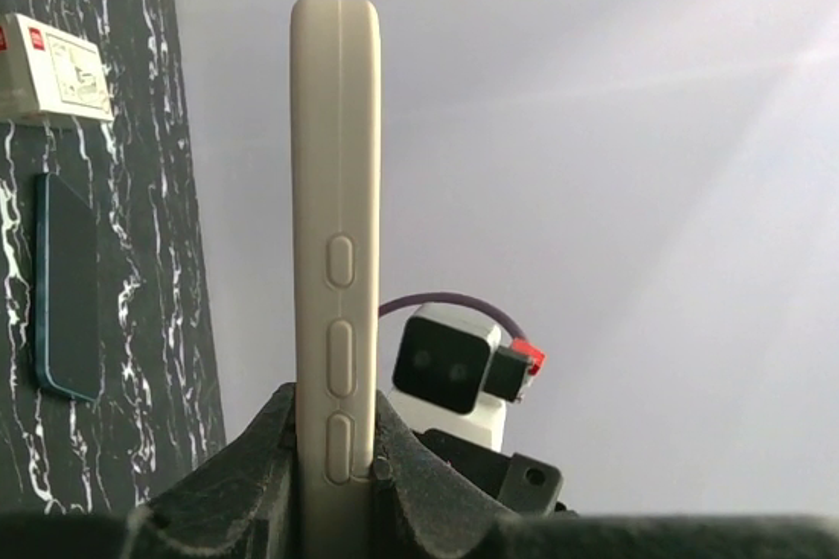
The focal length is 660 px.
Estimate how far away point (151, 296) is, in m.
0.599
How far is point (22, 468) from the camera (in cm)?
36.7
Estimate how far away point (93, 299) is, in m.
0.468
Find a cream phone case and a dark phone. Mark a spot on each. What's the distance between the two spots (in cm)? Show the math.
Cream phone case: pixel (334, 22), depth ≈ 8.8 cm
Dark phone: pixel (66, 322), depth ≈ 42.3 cm
Offset across the image ≈ 18.2 cm
Depth offset = 42.3 − 8.8 = 33.5 cm
Total distance = √(offset across the image² + depth offset²) = √(18.2² + 33.5²) = 38.1 cm
